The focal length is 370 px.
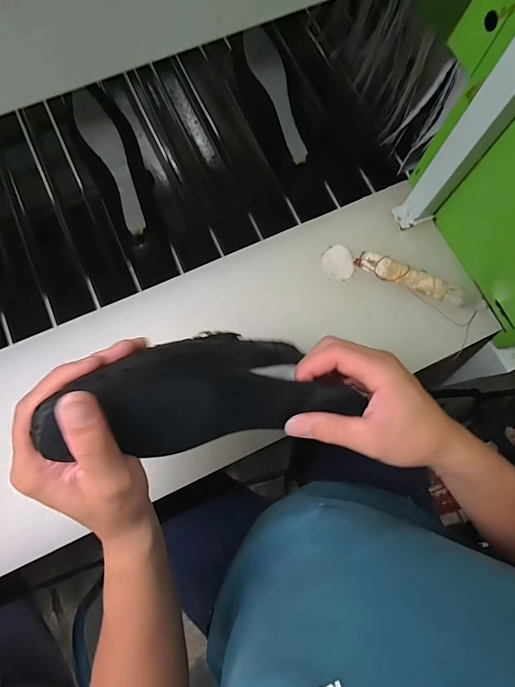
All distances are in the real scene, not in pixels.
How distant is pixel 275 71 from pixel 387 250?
30.9 cm

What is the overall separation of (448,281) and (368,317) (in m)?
0.110

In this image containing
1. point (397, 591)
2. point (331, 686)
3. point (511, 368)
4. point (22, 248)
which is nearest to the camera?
point (331, 686)

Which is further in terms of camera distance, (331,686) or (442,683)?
(331,686)

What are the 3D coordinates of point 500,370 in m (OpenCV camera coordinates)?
(0.324, 0.036, 0.489)

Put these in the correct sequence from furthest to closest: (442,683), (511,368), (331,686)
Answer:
(511,368)
(331,686)
(442,683)

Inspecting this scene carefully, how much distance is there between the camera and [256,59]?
532 mm

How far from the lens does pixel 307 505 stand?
0.394 m

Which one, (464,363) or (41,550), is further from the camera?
(464,363)

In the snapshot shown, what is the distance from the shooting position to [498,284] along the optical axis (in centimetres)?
44.3

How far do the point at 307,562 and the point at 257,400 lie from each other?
0.504ft

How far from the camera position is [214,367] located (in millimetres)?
292

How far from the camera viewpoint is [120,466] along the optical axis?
240mm

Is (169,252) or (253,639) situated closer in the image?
(253,639)

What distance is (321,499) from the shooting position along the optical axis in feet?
1.284

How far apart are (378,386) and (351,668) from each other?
18.2cm

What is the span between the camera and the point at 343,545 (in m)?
0.313

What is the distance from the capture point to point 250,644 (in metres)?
0.293

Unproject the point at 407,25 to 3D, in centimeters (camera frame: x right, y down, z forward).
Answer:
(17.9, -37.9, 43.7)

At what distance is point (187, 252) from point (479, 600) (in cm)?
49.4

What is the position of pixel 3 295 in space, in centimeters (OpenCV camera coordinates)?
(-35.9, -6.8, 51.8)

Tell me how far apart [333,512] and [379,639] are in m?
0.128

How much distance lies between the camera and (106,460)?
0.751ft
